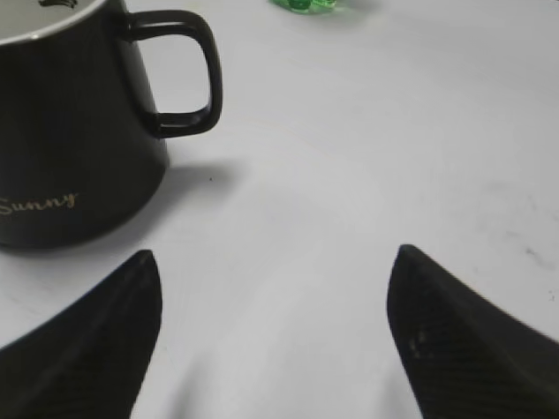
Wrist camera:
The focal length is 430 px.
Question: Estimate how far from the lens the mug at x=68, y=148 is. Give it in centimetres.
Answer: Around 14.9cm

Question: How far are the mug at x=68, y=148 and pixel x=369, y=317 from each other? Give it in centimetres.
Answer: Around 12.4cm

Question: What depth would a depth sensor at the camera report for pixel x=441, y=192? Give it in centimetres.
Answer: Around 20.6cm

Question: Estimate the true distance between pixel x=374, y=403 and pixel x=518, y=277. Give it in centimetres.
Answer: Around 8.1cm

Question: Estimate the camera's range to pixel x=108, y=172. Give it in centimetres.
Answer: Around 16.6cm

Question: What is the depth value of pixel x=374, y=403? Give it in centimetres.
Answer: Around 14.6cm

